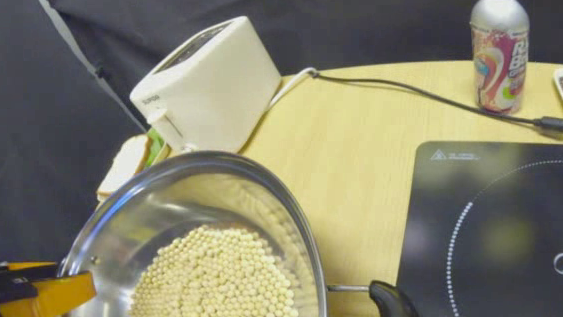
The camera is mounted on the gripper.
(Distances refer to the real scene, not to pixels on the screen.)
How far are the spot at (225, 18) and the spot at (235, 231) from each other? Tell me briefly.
approx 54.9 cm
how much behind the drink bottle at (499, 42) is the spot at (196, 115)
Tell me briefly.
About 15.6 cm further away.
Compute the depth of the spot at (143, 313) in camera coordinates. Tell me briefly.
Roughly 24.2 cm from the viewpoint.
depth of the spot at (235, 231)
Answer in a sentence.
I'd estimate 25.2 cm.
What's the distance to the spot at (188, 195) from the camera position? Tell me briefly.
26.2 cm, roughly.
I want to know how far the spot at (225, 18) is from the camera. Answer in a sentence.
That's 61.6 cm.
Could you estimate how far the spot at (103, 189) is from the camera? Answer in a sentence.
That's 54.1 cm.
